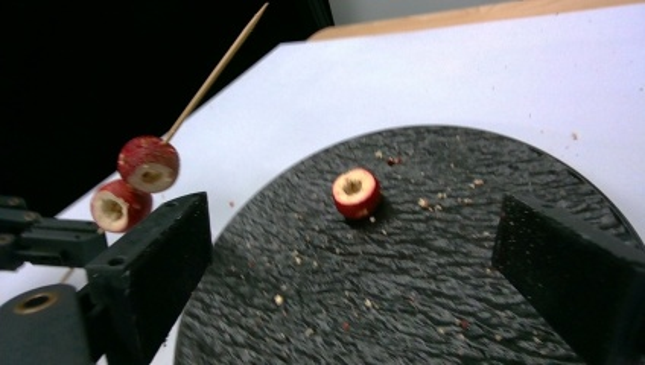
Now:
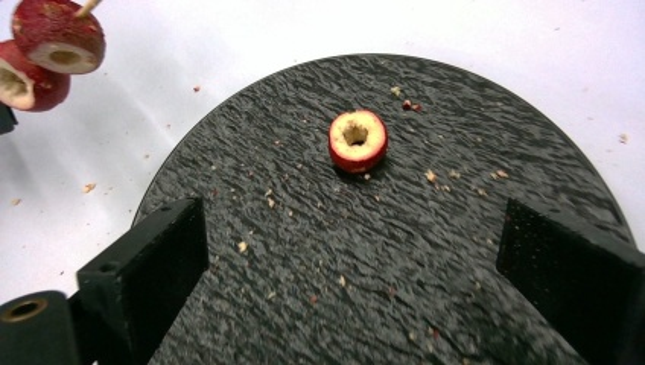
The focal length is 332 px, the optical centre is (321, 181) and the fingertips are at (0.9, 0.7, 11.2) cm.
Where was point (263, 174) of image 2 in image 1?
[289, 240]
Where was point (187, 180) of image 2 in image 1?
[228, 260]
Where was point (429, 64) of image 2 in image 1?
[399, 130]
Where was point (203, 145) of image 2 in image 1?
[239, 231]
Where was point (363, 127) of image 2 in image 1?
[357, 180]
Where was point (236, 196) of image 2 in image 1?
[269, 263]
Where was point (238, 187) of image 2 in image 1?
[269, 256]
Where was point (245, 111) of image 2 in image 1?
[269, 201]
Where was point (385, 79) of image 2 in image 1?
[369, 150]
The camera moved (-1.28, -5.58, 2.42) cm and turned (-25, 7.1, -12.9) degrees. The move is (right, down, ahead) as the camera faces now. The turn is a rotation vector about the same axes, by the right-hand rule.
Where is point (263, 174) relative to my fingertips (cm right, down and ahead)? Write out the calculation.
In image 1: (289, 240)
Lens distortion: small
Without the rotation = (289, 240) rotated by (25, -7.1, 12.9) degrees = (249, 79)
Disparity in y = 79 - 174 = -95 px
Pixels from centre = 79 - 181 = -102 px
Depth = (focal length · move down - pixels from centre · move ahead) / disparity = (332 · (-5.58) - (-102) · 2.42) / (-95) = (-1852.56 - (-246.84)) / (-95) = -1605.72 / (-95) = 16.9 cm
Right of the camera = (x - centre x) · depth / focal length = (263 - 321) · 16.9 / 332 = -3.0 cm
Down from the camera = (y - centre y) · depth / focal length = (174 - 181) · 16.9 / 332 = -0.4 cm
From the fingertips = (right, down, depth) - fingertips = (-3.0, -0.4, 16.9) - (0.9, 0.7, 11.2) = (-3.9, -1.1, 5.7) cm
If I closed now, would that point be between the fingertips? no
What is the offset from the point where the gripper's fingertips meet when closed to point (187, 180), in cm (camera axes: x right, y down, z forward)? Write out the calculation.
In image 1: (228, 260)
Lens distortion: small
Without the rotation = (228, 260) rotated by (25, -7.1, 12.9) degrees = (181, 85)
Disparity in y = 85 - 180 = -95 px
Pixels from centre = 85 - 181 = -96 px
Depth = (focal length · move down - pixels from centre · move ahead) / disparity = (332 · (-5.58) - (-96) · 2.42) / (-95) = (-1852.56 - (-232.32)) / (-95) = -1620.24 / (-95) = 17.1 cm
Right of the camera = (x - centre x) · depth / focal length = (187 - 321) · 17.1 / 332 = -6.9 cm
Down from the camera = (y - centre y) · depth / focal length = (180 - 181) · 17.1 / 332 = -0.1 cm
From the fingertips = (right, down, depth) - fingertips = (-6.9, -0.1, 17.1) - (0.9, 0.7, 11.2) = (-7.8, -0.8, 5.9) cm
If I closed now, would that point be between the fingertips? no
